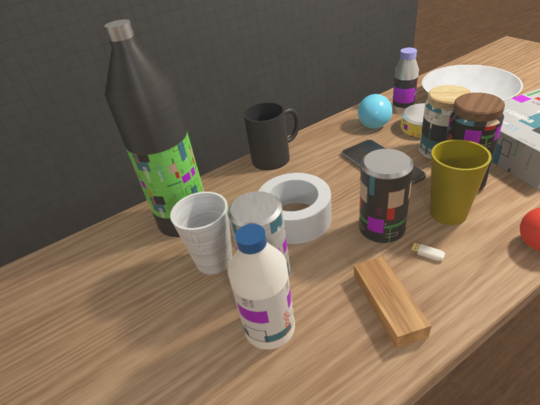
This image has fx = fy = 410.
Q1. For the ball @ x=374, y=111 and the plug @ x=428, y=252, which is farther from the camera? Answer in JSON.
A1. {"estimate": "ball"}

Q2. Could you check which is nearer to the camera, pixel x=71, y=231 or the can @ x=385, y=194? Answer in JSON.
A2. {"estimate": "can @ x=385, y=194"}

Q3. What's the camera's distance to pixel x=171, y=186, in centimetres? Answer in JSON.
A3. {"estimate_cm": 58.1}

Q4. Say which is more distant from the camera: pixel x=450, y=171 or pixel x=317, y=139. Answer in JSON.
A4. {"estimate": "pixel x=317, y=139"}

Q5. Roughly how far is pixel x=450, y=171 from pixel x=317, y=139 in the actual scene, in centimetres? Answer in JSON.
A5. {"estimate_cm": 33.4}

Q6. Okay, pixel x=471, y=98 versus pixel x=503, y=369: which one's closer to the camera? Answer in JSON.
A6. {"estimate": "pixel x=471, y=98"}

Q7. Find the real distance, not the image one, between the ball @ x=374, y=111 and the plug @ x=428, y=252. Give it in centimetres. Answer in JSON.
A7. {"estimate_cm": 33.4}

